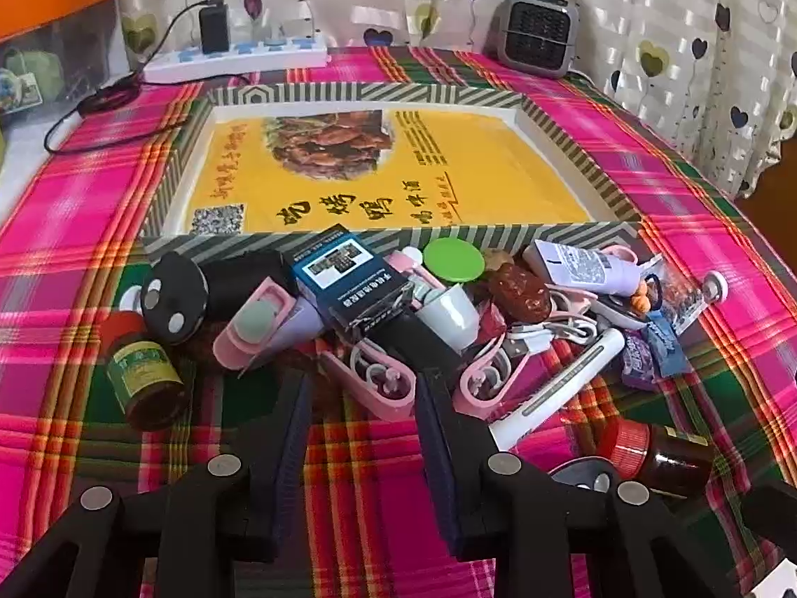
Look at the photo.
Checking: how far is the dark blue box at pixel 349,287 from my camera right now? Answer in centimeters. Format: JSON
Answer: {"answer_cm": 18.7}
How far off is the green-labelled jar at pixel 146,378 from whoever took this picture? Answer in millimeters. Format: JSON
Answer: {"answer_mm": 165}
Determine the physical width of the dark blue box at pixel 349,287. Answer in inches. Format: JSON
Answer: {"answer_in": 1.5}
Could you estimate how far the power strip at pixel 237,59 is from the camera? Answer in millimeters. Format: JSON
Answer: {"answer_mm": 506}
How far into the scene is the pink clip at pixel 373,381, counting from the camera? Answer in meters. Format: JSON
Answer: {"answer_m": 0.193}
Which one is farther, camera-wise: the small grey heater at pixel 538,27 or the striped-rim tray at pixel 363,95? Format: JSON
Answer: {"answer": "small grey heater"}
